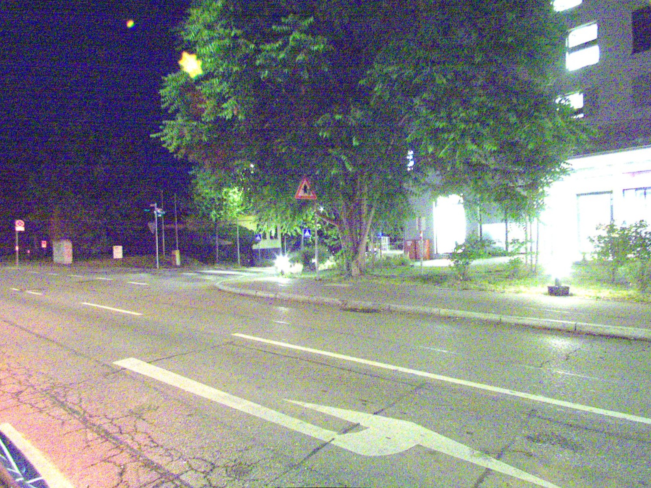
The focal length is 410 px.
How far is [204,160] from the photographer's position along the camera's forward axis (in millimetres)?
11541

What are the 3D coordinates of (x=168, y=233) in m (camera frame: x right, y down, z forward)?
(-16.66, -1.12, 42.90)

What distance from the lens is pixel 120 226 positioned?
31.1 metres

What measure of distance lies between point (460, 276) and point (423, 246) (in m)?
12.3

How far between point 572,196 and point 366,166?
13.5m

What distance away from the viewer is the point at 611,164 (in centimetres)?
1771

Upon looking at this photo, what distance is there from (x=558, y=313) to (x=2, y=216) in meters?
42.9

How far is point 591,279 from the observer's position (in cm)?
1080

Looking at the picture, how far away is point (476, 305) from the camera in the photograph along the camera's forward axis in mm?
7857

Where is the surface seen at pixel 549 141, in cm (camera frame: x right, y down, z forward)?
(513, -229, 932)

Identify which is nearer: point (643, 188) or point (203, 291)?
point (203, 291)

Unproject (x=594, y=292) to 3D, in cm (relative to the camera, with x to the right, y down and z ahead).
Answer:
(577, 101, 874)

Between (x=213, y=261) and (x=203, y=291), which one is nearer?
(x=203, y=291)

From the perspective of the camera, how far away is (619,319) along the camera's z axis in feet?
21.0

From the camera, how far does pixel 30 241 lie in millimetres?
39785

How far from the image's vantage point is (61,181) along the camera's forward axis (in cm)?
3185

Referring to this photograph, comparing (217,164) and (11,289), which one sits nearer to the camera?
(217,164)

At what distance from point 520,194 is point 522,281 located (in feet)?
7.32

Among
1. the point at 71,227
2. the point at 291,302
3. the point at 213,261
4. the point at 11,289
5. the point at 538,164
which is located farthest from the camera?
the point at 213,261

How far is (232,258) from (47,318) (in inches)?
1219

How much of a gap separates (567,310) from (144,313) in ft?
26.6

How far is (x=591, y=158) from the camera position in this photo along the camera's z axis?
16398mm

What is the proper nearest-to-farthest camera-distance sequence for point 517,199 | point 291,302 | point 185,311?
point 185,311
point 291,302
point 517,199
